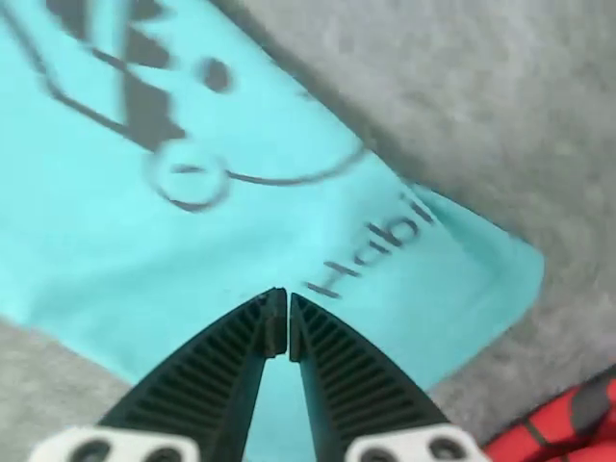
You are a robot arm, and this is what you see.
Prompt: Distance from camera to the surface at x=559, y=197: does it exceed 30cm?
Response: nope

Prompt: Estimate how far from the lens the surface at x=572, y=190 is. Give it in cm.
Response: It's about 18.3cm away.

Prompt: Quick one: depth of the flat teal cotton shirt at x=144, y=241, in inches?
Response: Estimated at 7.2in.

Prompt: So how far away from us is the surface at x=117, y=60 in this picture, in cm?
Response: About 15.7cm from the camera.

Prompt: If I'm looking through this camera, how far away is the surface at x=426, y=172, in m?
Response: 0.180m, roughly.

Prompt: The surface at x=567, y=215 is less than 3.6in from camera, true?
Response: nope

